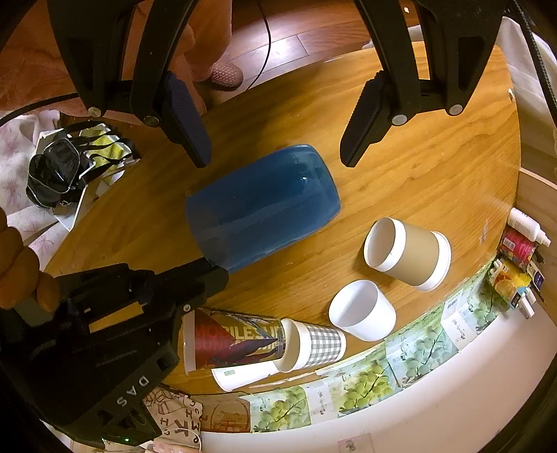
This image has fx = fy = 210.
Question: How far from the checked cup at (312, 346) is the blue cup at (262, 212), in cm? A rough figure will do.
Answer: Around 19 centimetres.

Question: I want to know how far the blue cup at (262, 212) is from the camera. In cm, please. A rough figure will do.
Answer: Around 11 centimetres.

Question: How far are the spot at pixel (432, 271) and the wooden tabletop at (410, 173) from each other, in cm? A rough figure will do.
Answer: Around 10 centimetres.

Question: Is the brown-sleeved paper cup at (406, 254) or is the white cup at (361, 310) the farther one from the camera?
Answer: The white cup.

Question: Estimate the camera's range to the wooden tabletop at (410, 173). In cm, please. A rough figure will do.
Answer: Around 19 centimetres.

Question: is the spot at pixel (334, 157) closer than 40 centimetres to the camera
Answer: Yes.

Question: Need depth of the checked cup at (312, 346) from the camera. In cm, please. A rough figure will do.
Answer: Around 21 centimetres.

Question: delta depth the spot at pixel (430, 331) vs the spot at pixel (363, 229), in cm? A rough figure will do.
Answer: Around 14 centimetres.

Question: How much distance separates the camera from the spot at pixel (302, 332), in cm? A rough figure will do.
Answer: Around 22 centimetres.

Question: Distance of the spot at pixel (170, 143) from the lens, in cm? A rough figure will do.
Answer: Around 16 centimetres.

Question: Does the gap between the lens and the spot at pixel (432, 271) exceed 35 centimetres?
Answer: No.

